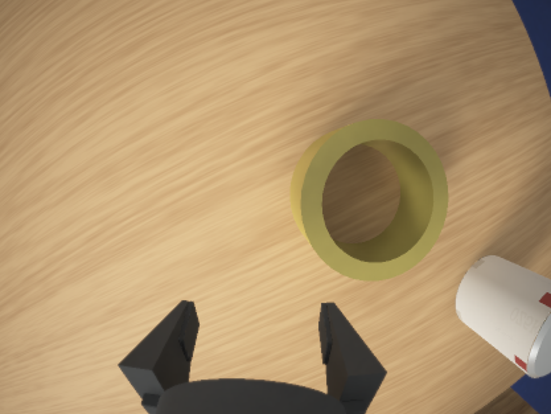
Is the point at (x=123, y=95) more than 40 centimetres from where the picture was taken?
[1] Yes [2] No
2
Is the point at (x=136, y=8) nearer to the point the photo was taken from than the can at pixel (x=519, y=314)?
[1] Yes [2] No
2
